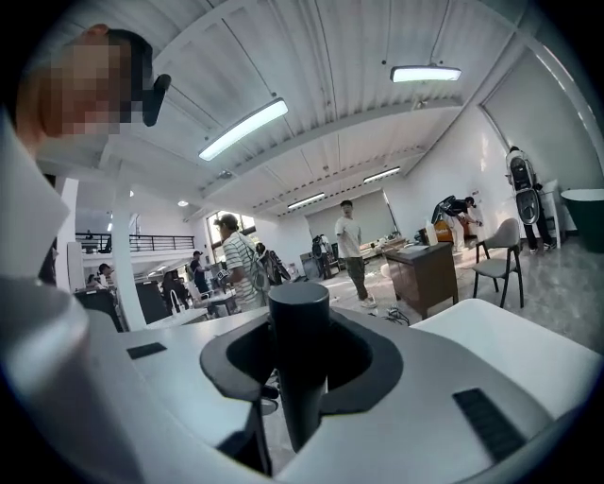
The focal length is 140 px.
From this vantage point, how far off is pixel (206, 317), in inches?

Approx. 57.5 inches.

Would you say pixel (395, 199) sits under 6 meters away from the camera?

Yes.

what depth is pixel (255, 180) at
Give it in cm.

Approx. 304.8 centimeters.

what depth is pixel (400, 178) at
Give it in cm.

Approx. 430.7 centimeters.

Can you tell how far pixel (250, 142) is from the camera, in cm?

Approx. 193.6 centimeters.

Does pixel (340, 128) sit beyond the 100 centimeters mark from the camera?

Yes.

